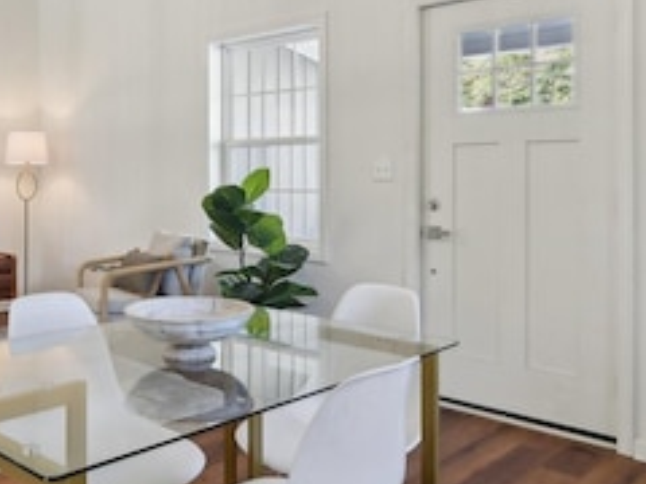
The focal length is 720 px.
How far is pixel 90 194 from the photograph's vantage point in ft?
18.3

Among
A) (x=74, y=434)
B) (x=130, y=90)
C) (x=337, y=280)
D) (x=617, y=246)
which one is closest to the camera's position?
(x=74, y=434)

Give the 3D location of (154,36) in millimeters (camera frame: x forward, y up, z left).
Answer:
(5023, 1505, 1234)

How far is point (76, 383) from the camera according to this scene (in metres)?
1.71

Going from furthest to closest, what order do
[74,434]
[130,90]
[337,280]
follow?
[130,90], [337,280], [74,434]

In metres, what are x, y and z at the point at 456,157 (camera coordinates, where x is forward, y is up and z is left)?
(3.77, 0.44, -0.62)

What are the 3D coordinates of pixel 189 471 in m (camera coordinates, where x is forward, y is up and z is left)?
(1.87, -0.58, 0.35)

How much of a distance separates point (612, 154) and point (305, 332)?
1.74 meters

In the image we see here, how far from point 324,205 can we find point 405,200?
0.53 metres

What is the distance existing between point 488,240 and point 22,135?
3784 mm

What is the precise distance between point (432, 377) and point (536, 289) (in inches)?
67.0

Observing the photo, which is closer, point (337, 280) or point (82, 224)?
point (337, 280)

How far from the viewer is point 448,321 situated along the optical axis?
3888 mm

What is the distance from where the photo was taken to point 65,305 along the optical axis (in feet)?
7.50

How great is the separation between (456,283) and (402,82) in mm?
1063

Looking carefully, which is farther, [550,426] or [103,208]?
[103,208]

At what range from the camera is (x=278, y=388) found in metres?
1.77

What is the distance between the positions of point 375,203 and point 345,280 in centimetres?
48

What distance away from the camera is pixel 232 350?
210 centimetres

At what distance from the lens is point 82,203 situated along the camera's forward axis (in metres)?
5.65

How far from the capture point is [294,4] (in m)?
4.25

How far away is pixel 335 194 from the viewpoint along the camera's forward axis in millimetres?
4187
